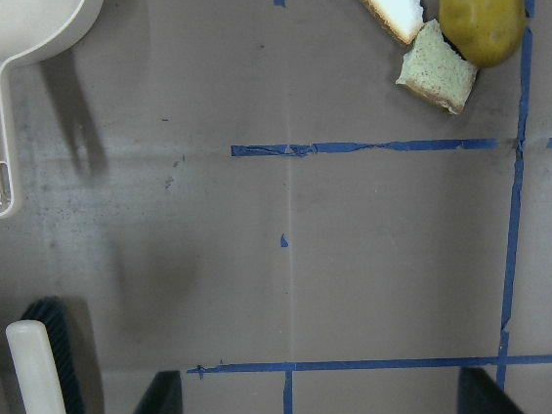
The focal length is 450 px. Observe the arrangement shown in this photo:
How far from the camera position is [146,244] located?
0.476 meters

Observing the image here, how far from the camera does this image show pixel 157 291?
0.486 metres

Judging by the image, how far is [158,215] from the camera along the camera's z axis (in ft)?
1.544

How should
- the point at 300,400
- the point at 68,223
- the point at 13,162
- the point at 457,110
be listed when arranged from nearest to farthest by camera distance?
the point at 13,162
the point at 457,110
the point at 68,223
the point at 300,400

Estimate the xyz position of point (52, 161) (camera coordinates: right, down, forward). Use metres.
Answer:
(-0.225, -0.046, 0.462)

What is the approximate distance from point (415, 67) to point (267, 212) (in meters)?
0.199

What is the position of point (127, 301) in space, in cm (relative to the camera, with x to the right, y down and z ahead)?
(-15.9, 10.1, 48.8)

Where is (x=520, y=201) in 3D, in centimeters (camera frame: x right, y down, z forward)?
(25.2, -0.6, 46.4)

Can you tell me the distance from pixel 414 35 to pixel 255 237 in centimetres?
24.8

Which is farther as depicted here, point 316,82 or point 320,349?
point 320,349

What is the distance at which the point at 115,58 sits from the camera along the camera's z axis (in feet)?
1.454

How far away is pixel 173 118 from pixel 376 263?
0.255 m

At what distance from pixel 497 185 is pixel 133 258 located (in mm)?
384

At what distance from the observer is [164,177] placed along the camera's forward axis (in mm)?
463

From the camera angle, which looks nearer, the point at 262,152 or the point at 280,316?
the point at 262,152

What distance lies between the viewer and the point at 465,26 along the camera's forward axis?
1.282 ft

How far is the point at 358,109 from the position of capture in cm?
44.9

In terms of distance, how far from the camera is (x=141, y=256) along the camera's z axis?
0.479 metres

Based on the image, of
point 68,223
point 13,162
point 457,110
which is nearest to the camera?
point 13,162

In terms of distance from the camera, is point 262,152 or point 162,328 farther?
point 162,328

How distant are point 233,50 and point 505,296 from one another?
382 millimetres

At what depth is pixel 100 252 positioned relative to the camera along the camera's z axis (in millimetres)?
479

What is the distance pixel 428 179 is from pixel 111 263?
340mm
